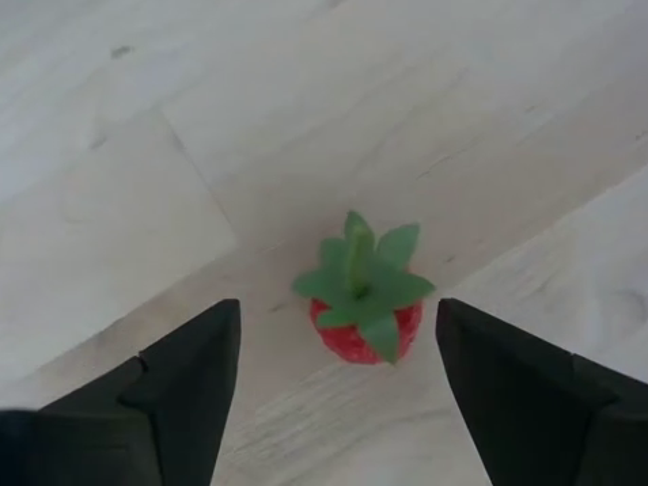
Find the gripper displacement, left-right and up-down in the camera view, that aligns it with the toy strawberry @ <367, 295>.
8 millimetres to the right; 2 millimetres up
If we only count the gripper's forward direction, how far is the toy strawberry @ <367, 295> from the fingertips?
11 millimetres
